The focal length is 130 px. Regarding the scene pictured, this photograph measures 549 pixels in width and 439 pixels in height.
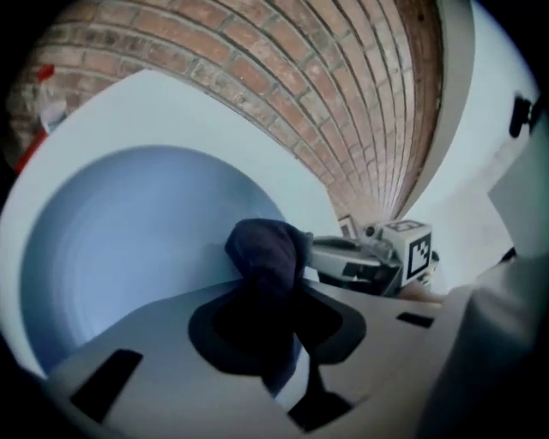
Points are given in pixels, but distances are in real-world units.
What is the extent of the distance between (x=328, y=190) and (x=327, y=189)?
2.8cm

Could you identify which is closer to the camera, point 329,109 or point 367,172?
point 329,109

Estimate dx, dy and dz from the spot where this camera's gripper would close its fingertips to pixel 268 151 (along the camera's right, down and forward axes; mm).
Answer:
(-25, -230, 214)

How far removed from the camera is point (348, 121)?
34.1cm

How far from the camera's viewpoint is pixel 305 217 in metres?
0.349

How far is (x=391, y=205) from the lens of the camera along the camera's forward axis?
1.292 meters

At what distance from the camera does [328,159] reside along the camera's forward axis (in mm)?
504

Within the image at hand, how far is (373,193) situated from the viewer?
89.0cm

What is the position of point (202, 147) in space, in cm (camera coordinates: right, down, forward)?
(-11.0, -10.7, 17.0)

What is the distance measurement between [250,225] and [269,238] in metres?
0.020

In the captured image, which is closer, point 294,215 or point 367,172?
point 294,215

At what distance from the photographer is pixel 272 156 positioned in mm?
333

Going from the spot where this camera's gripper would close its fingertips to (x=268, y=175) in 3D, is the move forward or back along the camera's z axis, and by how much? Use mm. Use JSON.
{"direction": "forward", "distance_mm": 172}

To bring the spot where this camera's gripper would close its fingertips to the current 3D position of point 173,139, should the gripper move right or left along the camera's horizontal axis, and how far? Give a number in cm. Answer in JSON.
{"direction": "left", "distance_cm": 14.5}

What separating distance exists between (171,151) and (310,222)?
341 millimetres

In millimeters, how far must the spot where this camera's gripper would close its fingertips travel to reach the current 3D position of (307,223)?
253

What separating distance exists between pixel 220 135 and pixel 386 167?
0.870m

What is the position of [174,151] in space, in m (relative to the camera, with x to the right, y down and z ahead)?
(-0.094, -0.062, 0.096)

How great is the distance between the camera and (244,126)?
11.26 inches

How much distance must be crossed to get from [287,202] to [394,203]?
1707 mm

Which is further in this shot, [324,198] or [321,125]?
[324,198]

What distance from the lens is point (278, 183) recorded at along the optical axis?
0.304 meters

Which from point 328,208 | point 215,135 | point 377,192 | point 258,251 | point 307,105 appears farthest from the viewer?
point 377,192

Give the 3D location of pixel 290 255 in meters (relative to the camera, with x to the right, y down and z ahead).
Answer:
(0.012, 0.030, 0.098)

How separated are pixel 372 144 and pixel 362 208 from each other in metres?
0.887

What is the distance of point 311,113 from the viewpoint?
31.5 cm

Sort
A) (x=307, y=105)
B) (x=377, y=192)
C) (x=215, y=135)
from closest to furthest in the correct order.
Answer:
(x=215, y=135)
(x=307, y=105)
(x=377, y=192)
